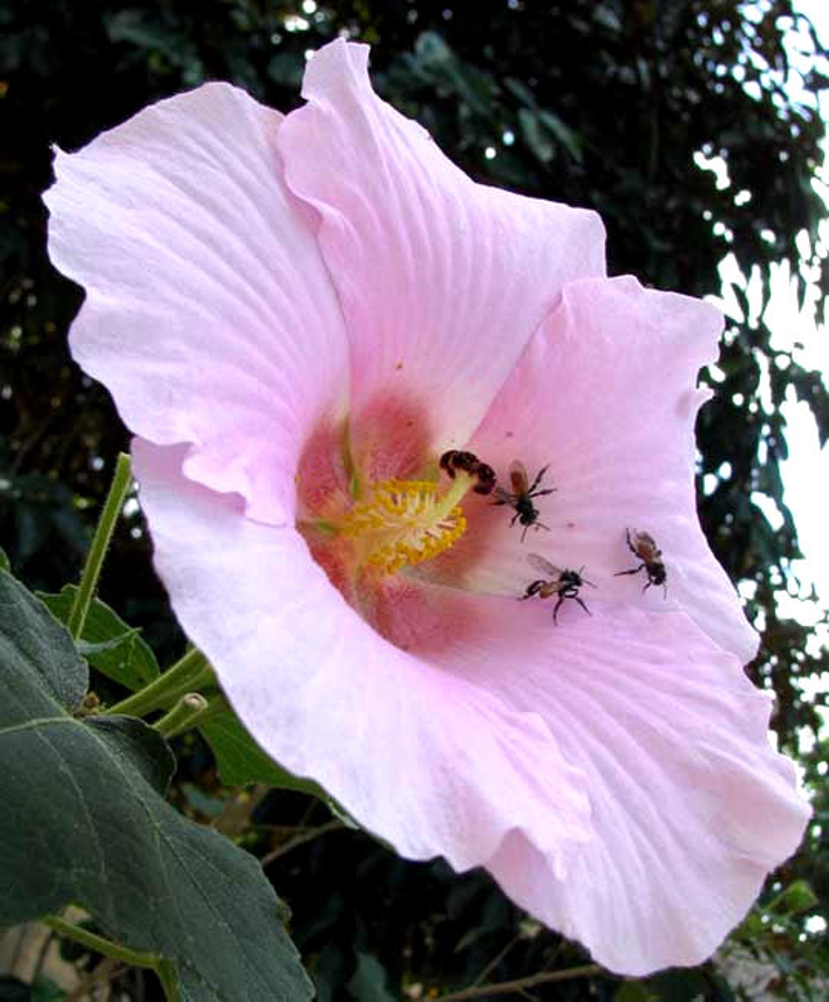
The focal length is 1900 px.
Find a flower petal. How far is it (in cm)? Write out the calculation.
Position in the image: (352, 689)
Edge pixels: (134, 456), (564, 870)
Size in pixels = √((564 − 134)² + (870 − 456)²) = 597 px
True size ≈ 6.5 cm
Distance = focal length × true size / size in pixels = 1900 × 6.5 / 597 = 20.7 cm
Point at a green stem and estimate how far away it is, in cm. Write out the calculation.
Position in the image: (100, 545)
Edge pixels: (72, 636), (128, 456)
Size in pixels = √((128 − 72)² + (636 − 456)²) = 189 px
True size ≈ 2.5 cm
Distance = focal length × true size / size in pixels = 1900 × 2.5 / 189 = 25.1 cm
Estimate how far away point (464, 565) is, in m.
0.285
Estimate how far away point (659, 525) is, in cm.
27.2
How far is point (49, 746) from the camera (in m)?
0.217
